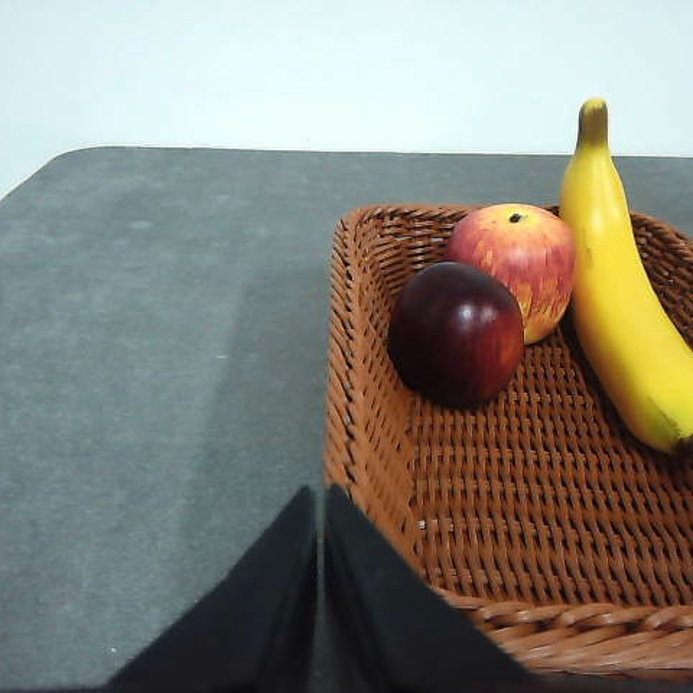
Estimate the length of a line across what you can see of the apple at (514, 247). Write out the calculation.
Physical size ≈ 6.9 cm
Edges: (480, 209), (566, 306)
Apparent size = √((566 - 480)² + (306 - 209)²) = 130 px
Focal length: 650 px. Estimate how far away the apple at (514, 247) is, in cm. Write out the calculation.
Distance from the camera = focal length × physical size / apparent size = 650 × 6.9 / 130 = 34.5 cm
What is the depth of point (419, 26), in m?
0.636
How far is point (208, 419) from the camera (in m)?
0.326
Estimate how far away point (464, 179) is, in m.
0.641
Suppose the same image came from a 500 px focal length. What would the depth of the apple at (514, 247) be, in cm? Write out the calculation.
Distance from the camera = focal length × physical size / apparent size = 500 × 6.9 / 130 = 26.5 cm
